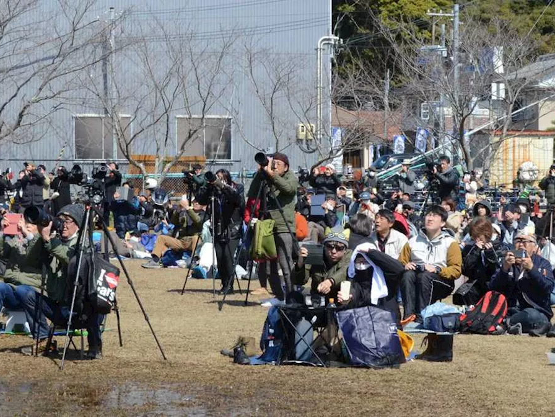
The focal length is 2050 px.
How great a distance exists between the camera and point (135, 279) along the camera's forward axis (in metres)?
28.5

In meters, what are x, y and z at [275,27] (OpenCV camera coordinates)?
(-0.06, -5.32, 60.34)

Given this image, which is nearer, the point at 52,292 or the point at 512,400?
the point at 512,400

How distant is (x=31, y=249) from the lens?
15.9m

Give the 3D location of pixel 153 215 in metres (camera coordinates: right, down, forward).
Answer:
(-2.63, 0.14, 43.52)

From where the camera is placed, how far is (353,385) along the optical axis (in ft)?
46.2

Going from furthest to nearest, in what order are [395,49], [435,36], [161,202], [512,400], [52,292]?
[435,36], [395,49], [161,202], [52,292], [512,400]

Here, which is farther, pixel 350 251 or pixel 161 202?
pixel 161 202

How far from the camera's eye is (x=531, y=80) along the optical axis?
57683 mm

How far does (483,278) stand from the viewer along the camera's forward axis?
19.4m

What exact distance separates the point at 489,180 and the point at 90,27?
12.7m

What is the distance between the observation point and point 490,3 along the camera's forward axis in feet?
239

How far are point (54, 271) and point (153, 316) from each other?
5184mm

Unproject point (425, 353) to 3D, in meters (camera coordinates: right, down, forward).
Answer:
(1.18, 1.15, 16.33)

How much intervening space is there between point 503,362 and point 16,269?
4.94 m

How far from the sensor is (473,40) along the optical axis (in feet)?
179

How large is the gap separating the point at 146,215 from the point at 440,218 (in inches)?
930

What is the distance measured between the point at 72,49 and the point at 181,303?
98.8ft

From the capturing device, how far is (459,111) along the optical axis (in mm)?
53017

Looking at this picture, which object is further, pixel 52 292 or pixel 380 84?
pixel 380 84

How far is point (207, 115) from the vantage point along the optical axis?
58993 millimetres

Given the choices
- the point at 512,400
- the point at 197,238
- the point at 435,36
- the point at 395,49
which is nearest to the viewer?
the point at 512,400

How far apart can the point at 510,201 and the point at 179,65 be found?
701 inches
